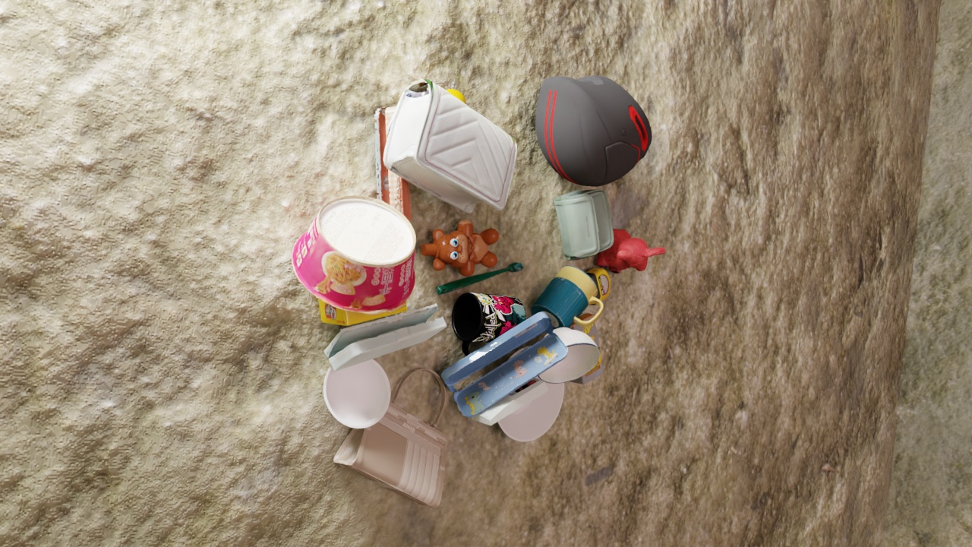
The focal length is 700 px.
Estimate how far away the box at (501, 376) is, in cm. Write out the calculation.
Edges: (453, 400), (558, 337)
Physical size ≈ 20.3 cm
Size in the image = √((558 − 453)² + (400 − 337)²) = 122 px
Distance = focal length × physical size ÷ size in the image = 700 × 20.3 ÷ 122 = 116.5 cm
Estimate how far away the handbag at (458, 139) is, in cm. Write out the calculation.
Edges: (391, 116), (511, 182)
Physical size ≈ 20.9 cm
Size in the image = √((511 − 391)² + (182 − 116)²) = 137 px
Distance = focal length × physical size ÷ size in the image = 700 × 20.9 ÷ 137 = 106.8 cm
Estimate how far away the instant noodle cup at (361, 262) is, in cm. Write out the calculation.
Edges: (291, 257), (414, 257)
Physical size ≈ 17.1 cm
Size in the image = 414 − 291 = 123 px
Distance = focal length × physical size ÷ size in the image = 700 × 17.1 ÷ 123 = 97.3 cm
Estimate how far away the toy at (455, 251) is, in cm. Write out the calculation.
Edges: (421, 253), (495, 254)
Physical size ≈ 12.2 cm
Size in the image = √((495 − 421)² + (254 − 253)²) = 74 px
Distance = focal length × physical size ÷ size in the image = 700 × 12.2 ÷ 74 = 115.4 cm
